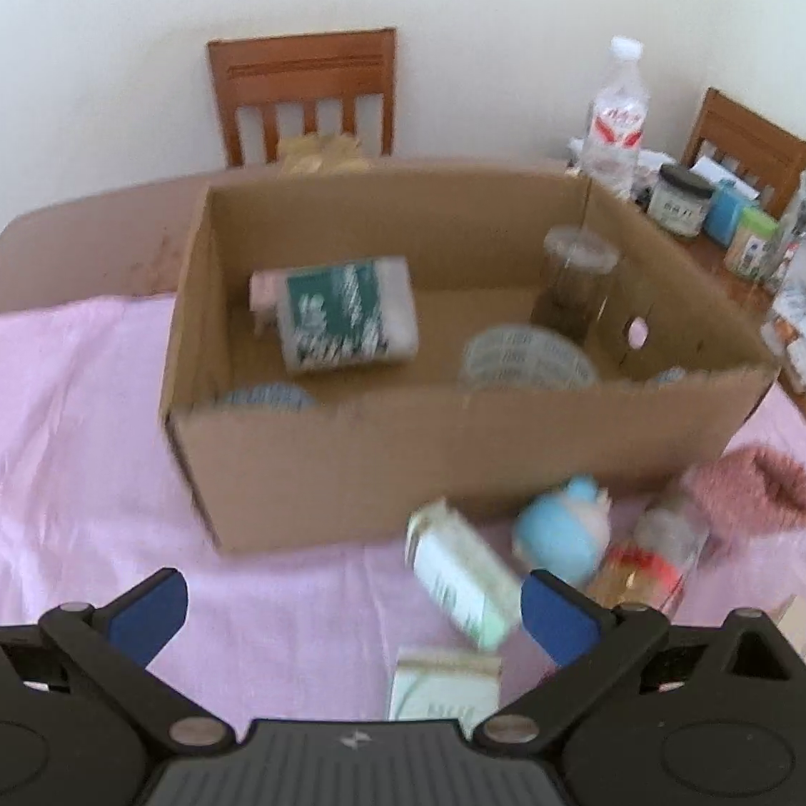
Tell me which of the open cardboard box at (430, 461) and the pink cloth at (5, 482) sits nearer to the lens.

the open cardboard box

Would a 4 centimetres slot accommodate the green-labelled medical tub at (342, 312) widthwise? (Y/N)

N

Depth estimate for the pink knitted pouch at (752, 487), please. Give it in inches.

7.5 inches

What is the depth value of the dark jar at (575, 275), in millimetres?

283 millimetres

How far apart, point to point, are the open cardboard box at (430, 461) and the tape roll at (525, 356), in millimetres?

144 millimetres

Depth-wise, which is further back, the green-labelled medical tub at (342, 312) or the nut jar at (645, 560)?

the green-labelled medical tub

